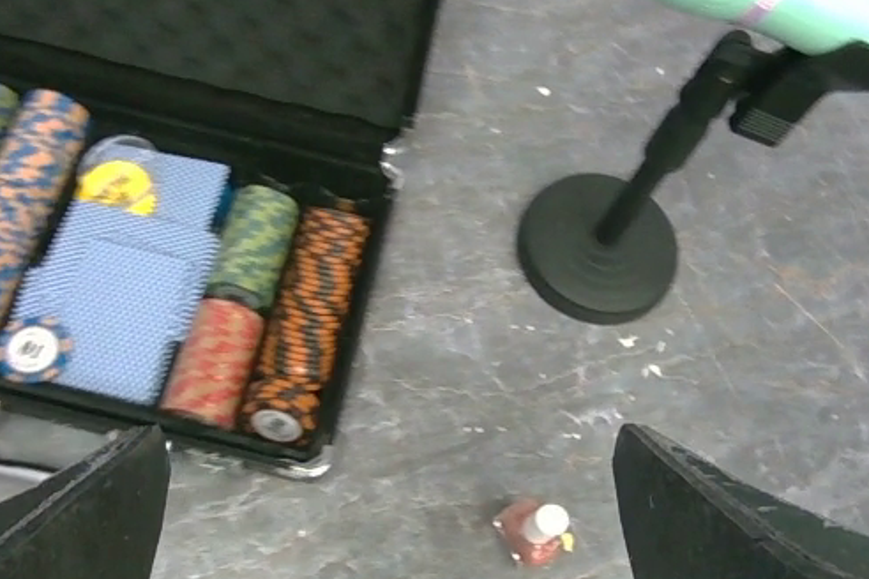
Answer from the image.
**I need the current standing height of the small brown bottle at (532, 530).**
It stands 6.5 cm high.

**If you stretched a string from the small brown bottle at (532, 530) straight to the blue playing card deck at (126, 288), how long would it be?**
My estimate is 26.6 cm.

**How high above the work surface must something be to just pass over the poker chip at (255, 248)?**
Its top is 4.7 cm up.

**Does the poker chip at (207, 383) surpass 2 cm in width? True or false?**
True

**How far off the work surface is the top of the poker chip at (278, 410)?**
Its top is 4.5 cm up.

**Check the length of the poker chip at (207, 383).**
Approximately 6.8 cm.

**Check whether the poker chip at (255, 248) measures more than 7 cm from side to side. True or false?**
False

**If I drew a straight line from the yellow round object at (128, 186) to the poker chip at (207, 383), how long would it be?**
approx 14.7 cm

